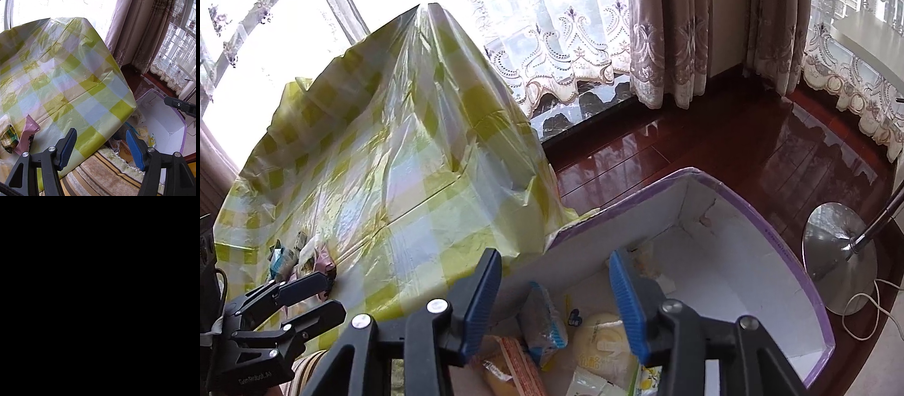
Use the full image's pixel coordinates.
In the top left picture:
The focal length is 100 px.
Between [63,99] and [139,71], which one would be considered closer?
[63,99]

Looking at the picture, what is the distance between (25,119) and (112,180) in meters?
0.21

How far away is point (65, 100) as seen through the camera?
0.22 m

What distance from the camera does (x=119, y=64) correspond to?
116.4 cm

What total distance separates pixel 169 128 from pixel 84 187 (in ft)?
1.52

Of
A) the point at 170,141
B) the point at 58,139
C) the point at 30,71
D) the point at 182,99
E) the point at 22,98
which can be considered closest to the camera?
the point at 58,139

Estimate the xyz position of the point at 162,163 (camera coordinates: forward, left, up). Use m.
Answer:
(0.053, -0.053, -0.053)

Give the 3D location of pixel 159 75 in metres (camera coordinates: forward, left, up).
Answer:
(1.400, -1.060, 0.412)

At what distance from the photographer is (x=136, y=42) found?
47.82 inches

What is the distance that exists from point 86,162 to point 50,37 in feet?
1.44

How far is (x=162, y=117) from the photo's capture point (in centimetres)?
38.5

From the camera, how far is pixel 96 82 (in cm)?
27.9

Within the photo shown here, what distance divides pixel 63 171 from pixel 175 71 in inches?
68.05

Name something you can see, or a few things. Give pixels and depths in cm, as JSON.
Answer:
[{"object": "checked plastic tablecloth", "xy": [64, 78], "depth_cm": 26.6}, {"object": "pink wrapper", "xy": [28, 134], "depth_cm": 13.3}]

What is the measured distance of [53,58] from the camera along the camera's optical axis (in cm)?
30.9

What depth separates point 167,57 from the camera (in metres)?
1.16

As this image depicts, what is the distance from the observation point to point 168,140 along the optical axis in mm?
339

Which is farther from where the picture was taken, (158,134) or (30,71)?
(158,134)
